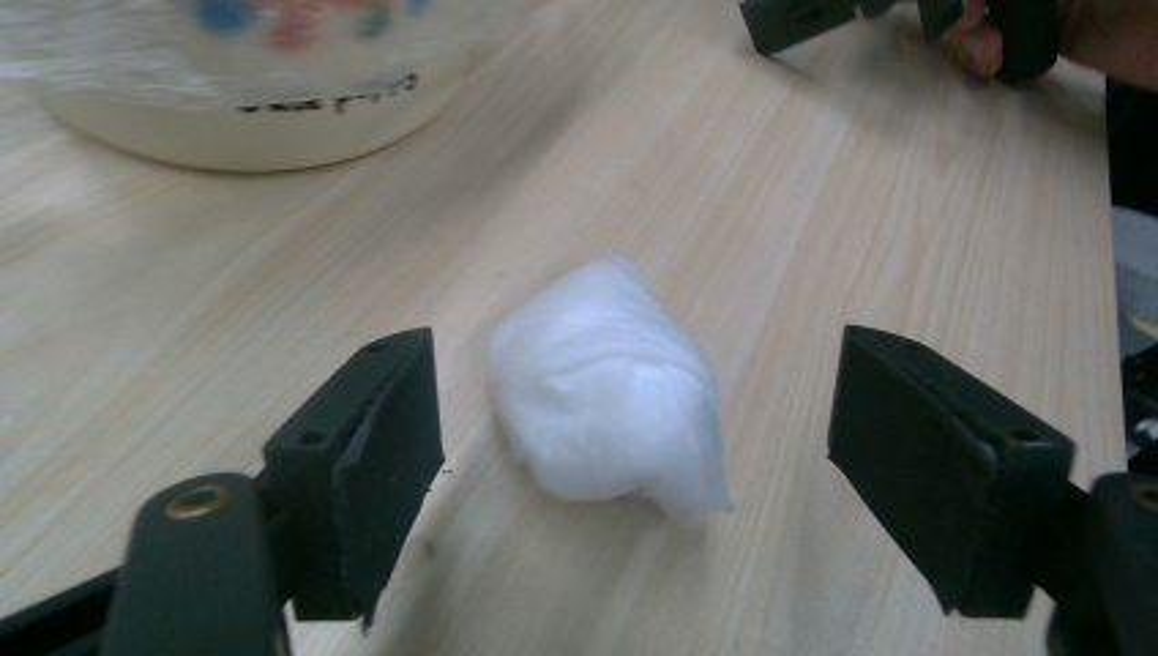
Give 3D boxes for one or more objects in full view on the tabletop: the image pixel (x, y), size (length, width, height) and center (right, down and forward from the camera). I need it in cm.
white plastic bag bundle: [596, 386], [6.0, 3.9, 3.2], [0.3, 1.6, 12.8] cm

